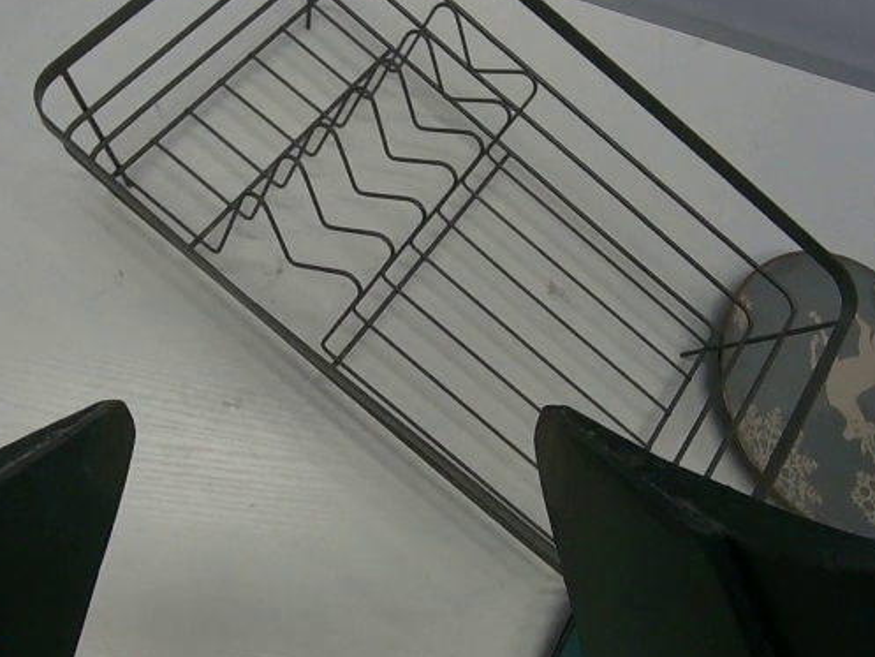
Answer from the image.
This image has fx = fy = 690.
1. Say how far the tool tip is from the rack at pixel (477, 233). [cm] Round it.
about 34 centimeters
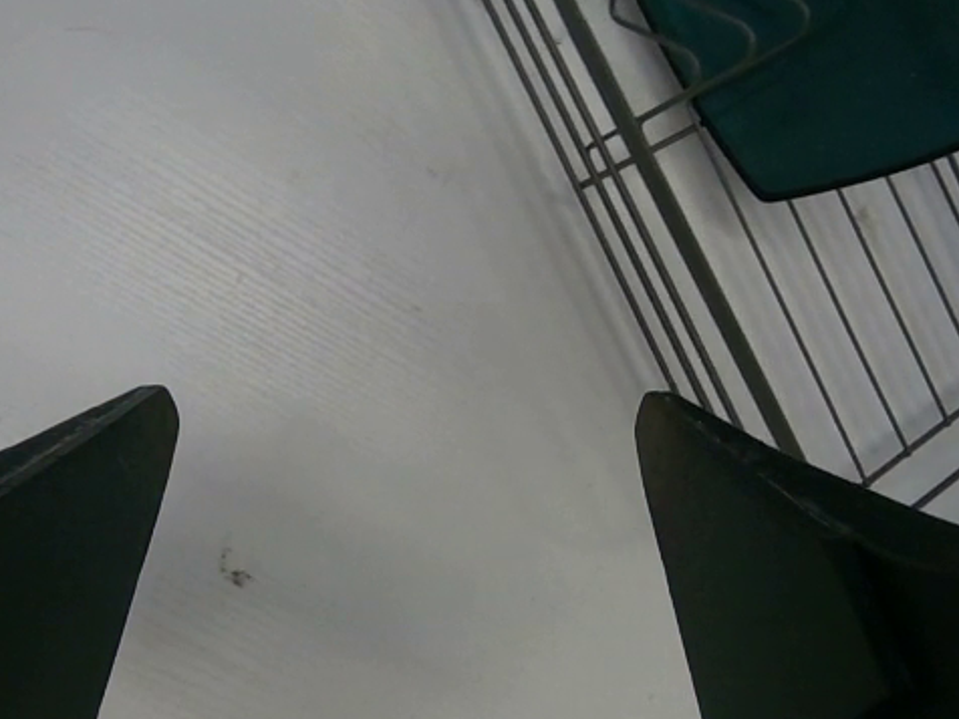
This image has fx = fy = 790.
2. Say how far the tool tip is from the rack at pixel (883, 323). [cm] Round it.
about 34 centimeters
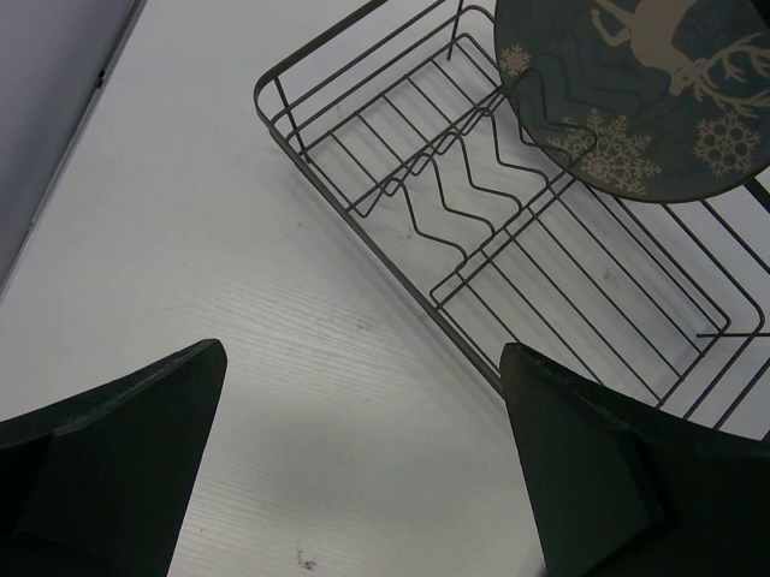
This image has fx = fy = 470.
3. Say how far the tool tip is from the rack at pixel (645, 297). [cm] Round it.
about 37 centimeters
